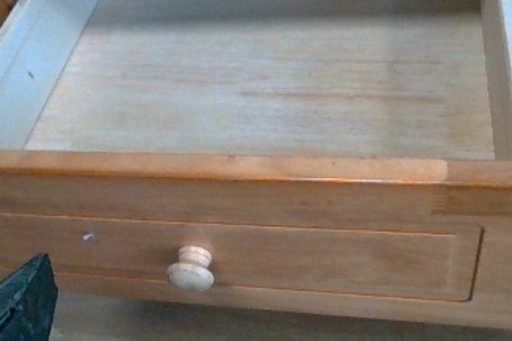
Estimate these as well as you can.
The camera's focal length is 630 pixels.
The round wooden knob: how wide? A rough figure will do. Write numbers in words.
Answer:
Two centimetres.
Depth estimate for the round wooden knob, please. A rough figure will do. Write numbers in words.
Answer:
Thirty-three centimetres.
